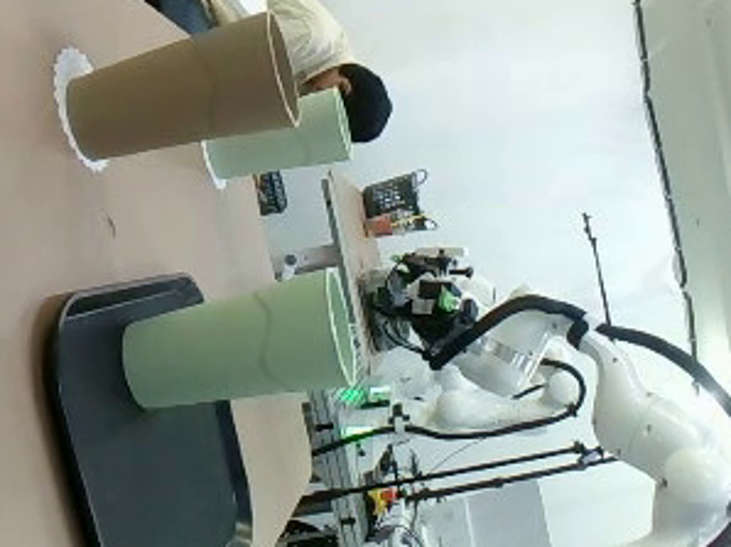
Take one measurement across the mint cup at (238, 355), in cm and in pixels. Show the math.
Actual size ≈ 7.0 cm
Endpoints: (230, 296), (244, 396)
Size in pixels = sqrt((244 - 230)^2 + (396 - 296)^2) = 101 px
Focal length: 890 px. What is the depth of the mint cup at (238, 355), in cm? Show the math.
Depth = focal length * actual size / size in pixels = 890 * 7.0 / 101 = 61.7 cm
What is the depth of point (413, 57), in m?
3.475
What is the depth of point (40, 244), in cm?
53.3
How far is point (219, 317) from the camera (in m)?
0.614
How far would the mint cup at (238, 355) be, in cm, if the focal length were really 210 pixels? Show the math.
Depth = focal length * actual size / size in pixels = 210 * 7.0 / 101 = 14.6 cm
